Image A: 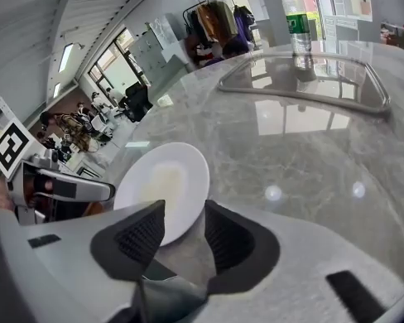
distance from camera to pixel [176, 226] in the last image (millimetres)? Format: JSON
{"estimate_mm": 125}
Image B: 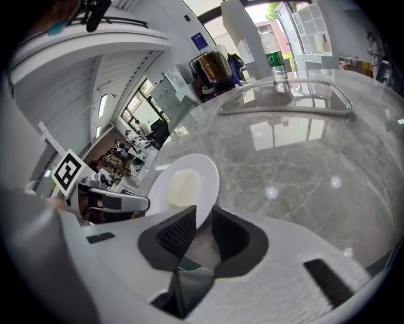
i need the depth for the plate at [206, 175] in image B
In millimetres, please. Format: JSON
{"estimate_mm": 150}
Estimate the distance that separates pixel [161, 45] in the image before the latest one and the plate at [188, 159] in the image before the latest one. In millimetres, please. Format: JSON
{"estimate_mm": 3178}
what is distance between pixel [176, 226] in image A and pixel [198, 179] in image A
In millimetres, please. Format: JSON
{"estimate_mm": 58}
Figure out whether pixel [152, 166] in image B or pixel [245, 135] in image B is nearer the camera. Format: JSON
{"estimate": "pixel [245, 135] in image B"}
